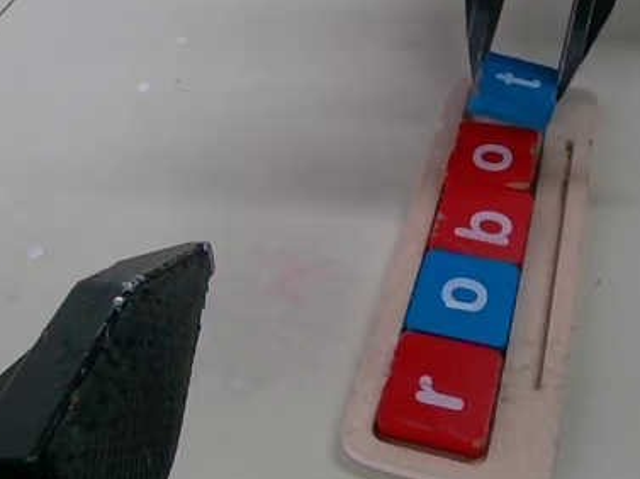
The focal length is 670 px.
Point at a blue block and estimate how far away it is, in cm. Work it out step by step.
Position in the image: (465, 294)
Endpoints: (416, 287), (513, 308)
Size in the image = sqrt((513 - 416)^2 + (308 - 287)^2) = 99 px
Physical size ≈ 3.0 cm
Depth = focal length * physical size / size in the image = 670 * 3.0 / 99 = 20.3 cm
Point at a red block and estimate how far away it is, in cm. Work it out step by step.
Position in the image: (438, 400)
Endpoints: (428, 447), (454, 340)
Size in the image = sqrt((454 - 428)^2 + (447 - 340)^2) = 110 px
Physical size ≈ 3.2 cm
Depth = focal length * physical size / size in the image = 670 * 3.2 / 110 = 19.5 cm
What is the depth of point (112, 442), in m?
0.068
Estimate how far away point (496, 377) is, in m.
0.190
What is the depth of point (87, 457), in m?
0.063
